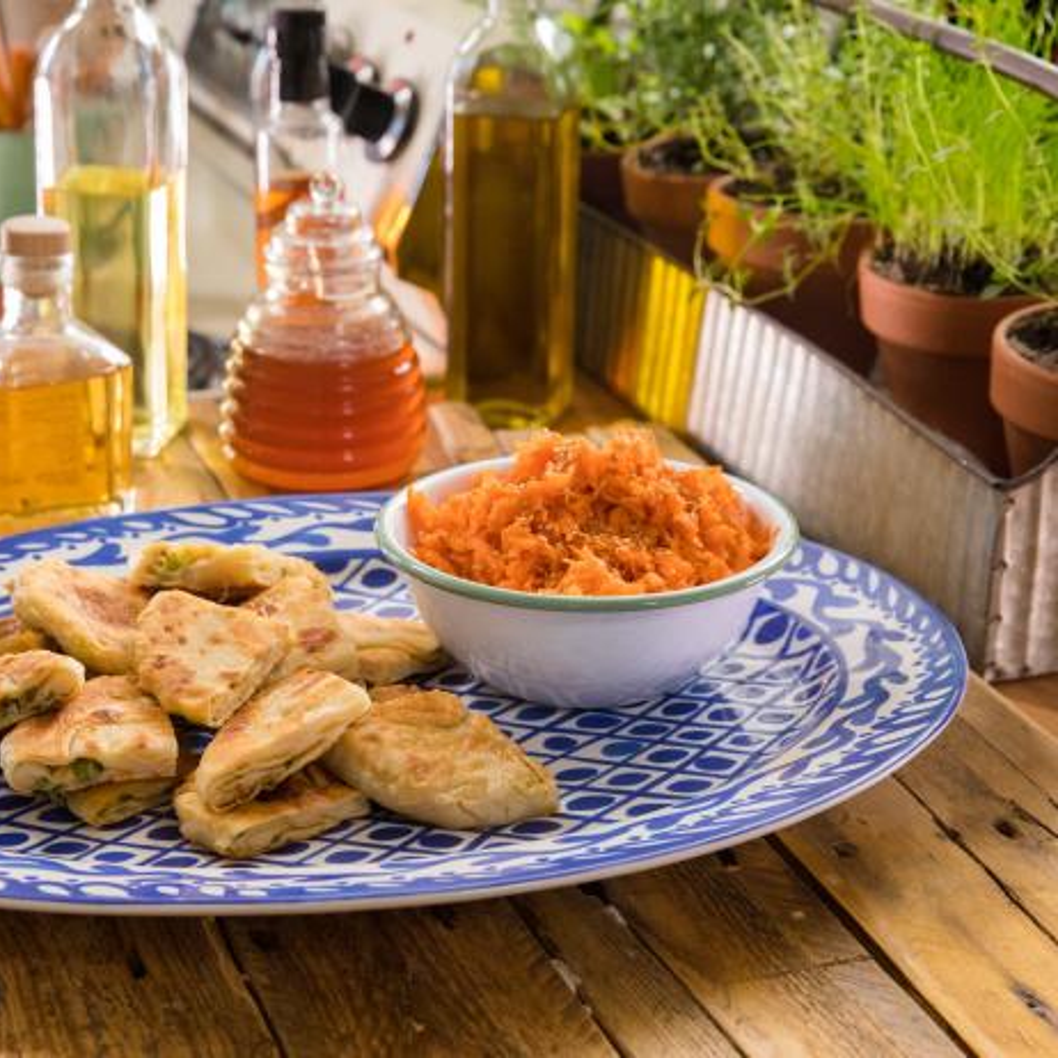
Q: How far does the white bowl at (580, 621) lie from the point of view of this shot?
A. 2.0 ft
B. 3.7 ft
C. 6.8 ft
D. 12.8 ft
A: B
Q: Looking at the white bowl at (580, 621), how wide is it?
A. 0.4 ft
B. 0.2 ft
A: A
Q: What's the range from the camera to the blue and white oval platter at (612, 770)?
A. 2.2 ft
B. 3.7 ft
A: B
